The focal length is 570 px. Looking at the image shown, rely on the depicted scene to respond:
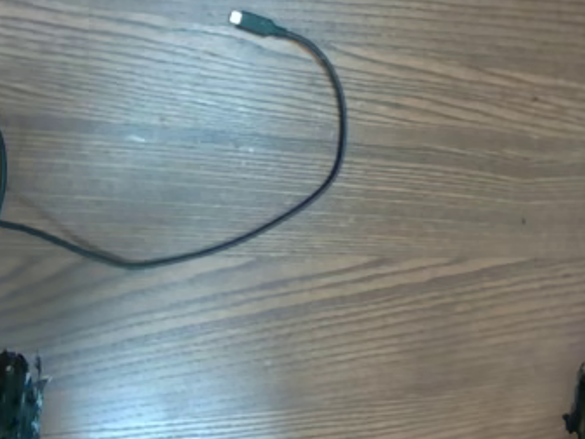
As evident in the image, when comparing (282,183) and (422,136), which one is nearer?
(282,183)

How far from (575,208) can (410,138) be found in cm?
19.1

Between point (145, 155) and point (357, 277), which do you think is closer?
point (145, 155)

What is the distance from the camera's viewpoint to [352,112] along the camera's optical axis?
0.43 m

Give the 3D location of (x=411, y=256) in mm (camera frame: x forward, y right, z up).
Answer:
(469, 99, -31)

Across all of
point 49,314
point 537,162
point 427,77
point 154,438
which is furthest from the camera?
point 537,162

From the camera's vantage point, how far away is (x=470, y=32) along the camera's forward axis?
0.46 meters

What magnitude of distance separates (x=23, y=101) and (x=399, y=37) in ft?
0.90

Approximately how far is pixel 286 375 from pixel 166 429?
0.315 ft

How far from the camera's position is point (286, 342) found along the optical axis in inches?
17.48

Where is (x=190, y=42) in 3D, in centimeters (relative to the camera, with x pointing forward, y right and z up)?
(38.7, -7.0, 12.2)

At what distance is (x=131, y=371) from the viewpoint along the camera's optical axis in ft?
1.34

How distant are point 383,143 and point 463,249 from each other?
12.1 cm

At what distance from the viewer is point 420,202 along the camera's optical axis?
18.28 inches

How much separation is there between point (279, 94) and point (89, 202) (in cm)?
15.2

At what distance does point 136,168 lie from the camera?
389 millimetres

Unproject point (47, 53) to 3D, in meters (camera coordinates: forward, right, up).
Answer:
(0.360, -0.156, 0.106)

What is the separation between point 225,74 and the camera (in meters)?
0.40

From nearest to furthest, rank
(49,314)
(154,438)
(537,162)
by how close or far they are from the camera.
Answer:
(49,314), (154,438), (537,162)

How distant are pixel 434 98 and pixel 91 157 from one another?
0.877 feet

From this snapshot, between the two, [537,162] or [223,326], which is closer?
[223,326]

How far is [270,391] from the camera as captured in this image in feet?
1.46

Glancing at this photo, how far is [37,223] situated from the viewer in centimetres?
37.4
